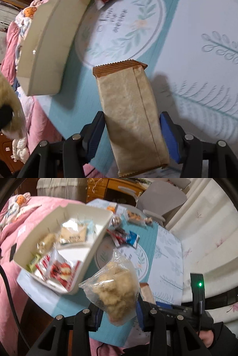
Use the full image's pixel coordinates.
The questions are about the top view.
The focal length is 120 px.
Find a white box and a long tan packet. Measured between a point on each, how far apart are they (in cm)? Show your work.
White box: pixel (54, 34), depth ≈ 20.3 cm
Long tan packet: pixel (131, 116), depth ≈ 11.2 cm
Offset in the image plane ≈ 21.9 cm
Depth offset = 20.3 − 11.2 = 9.1 cm
Total distance = √(offset in the image plane² + depth offset²) = √(21.9² + 9.1²) = 23.7 cm
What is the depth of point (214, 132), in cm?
12.1
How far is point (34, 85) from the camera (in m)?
0.188
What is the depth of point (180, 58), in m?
0.153
